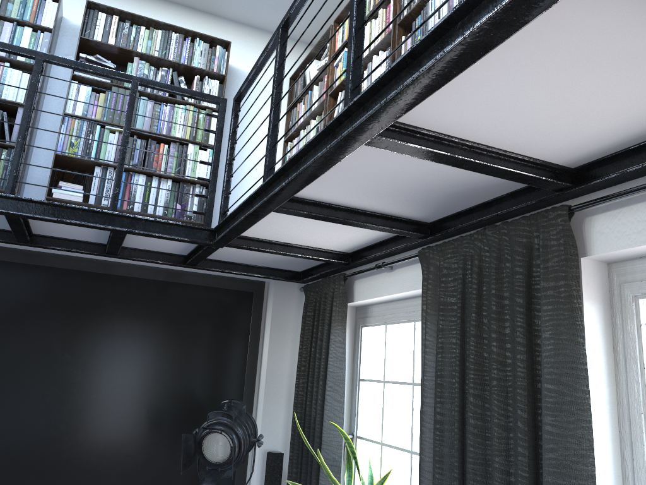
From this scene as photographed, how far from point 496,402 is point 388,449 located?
51.4 inches

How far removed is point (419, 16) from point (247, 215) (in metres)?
1.32

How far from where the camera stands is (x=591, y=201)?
6.09 ft

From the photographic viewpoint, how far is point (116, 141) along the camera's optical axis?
377 cm

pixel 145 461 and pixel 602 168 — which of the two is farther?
pixel 145 461

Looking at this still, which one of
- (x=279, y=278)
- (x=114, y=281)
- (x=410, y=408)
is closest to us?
(x=410, y=408)

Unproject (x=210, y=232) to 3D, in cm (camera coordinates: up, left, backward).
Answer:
(-7, 65, -324)

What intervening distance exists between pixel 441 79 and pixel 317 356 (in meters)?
2.64

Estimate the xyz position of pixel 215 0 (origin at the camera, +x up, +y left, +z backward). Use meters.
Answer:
(1.73, 0.85, -4.40)

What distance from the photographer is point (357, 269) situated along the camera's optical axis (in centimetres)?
358

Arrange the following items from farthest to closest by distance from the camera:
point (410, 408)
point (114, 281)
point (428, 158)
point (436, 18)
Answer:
point (114, 281), point (410, 408), point (436, 18), point (428, 158)

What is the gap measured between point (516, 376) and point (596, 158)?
79cm

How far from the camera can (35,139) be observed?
12.6 ft

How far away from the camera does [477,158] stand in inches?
72.0

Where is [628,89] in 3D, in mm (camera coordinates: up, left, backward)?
(334, -781, -1429)

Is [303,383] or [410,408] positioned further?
[303,383]

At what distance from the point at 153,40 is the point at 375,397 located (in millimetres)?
2910

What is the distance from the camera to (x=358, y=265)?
138 inches

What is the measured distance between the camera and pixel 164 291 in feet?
13.3

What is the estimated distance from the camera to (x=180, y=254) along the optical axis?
13.0ft

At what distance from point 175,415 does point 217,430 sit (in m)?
0.91

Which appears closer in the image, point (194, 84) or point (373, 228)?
point (373, 228)

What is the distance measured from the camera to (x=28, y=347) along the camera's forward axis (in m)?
3.65
